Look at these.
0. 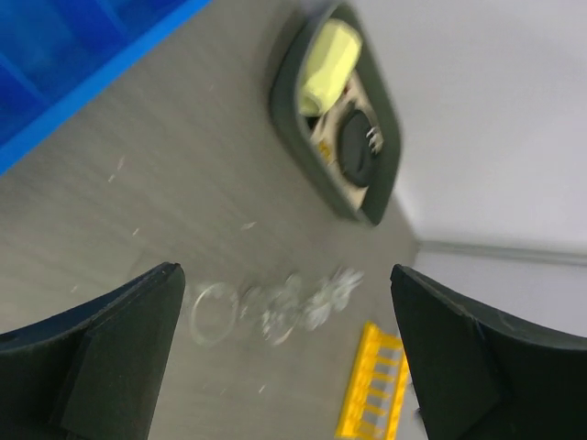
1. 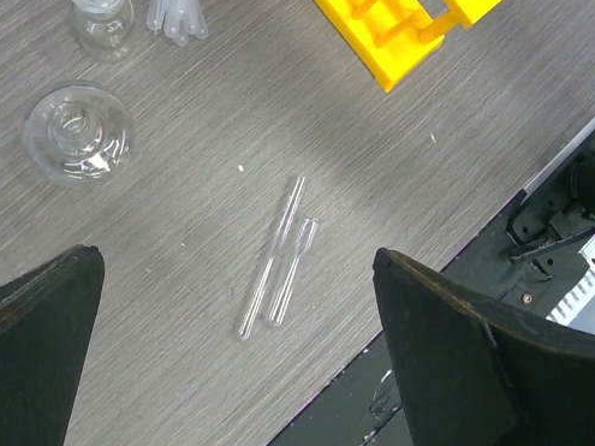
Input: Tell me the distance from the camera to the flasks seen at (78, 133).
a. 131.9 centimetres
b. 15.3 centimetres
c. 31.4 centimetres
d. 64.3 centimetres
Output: c. 31.4 centimetres
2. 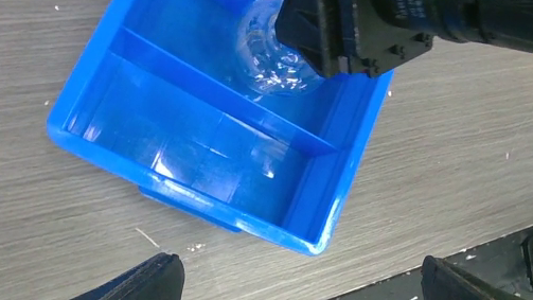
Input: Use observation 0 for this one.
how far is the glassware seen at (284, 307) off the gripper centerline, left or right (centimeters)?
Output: Left 1.0 centimetres
